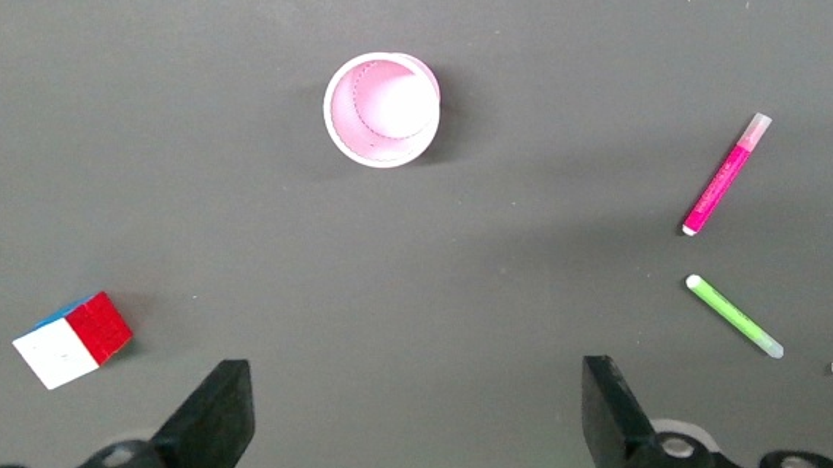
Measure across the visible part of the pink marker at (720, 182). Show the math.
Physical size: about 13.2 cm
Endpoints: (686, 234), (765, 116)
Size in the image = sqrt((765 - 686)^2 + (234 - 116)^2) = 142 px
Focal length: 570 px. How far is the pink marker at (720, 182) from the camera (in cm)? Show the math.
Depth = focal length * physical size / size in the image = 570 * 13.2 / 142 = 53.0 cm
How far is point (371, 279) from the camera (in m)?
0.583
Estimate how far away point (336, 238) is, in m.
0.572
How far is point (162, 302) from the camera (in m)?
0.594
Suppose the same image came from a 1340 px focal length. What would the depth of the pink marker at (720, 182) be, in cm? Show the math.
Depth = focal length * physical size / size in the image = 1340 * 13.2 / 142 = 124.6 cm
